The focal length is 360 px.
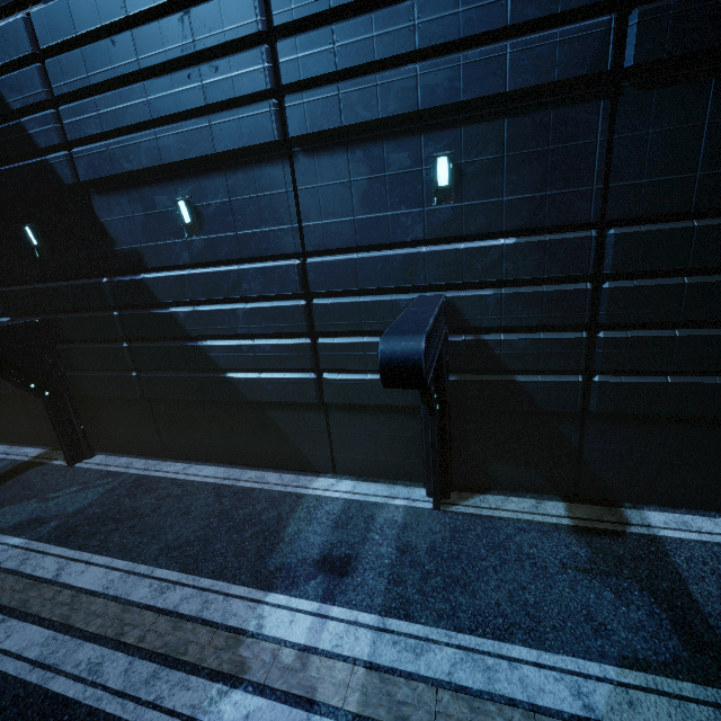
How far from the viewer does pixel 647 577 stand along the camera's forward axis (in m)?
6.39

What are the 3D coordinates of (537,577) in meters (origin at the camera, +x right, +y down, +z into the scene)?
(3.25, 3.97, 6.60)

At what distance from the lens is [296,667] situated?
554 cm

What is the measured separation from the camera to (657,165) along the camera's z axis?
241 inches

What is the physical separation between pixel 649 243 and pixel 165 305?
1113 centimetres

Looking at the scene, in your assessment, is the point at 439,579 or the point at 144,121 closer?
the point at 439,579

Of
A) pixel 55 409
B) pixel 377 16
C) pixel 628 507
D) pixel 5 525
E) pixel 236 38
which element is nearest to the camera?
pixel 377 16

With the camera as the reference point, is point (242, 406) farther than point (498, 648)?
Yes

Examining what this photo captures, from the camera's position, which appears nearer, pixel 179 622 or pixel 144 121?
pixel 179 622

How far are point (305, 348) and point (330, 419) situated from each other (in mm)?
2079

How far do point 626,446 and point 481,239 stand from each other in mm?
5387

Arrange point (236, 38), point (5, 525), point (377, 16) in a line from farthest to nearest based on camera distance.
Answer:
point (5, 525), point (236, 38), point (377, 16)

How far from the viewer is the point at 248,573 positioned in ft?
23.9

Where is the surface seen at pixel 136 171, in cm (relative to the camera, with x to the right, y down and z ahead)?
(-543, -458, 875)

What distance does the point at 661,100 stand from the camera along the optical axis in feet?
19.2

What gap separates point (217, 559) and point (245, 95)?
978cm

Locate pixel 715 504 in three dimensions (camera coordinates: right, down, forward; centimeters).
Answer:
(744, 301, 755)

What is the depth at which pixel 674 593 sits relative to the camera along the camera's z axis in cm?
608

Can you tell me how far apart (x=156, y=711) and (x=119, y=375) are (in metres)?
8.69

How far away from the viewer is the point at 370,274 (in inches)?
310

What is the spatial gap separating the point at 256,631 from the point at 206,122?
33.1ft

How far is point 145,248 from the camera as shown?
31.4ft

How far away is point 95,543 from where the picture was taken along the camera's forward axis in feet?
28.0
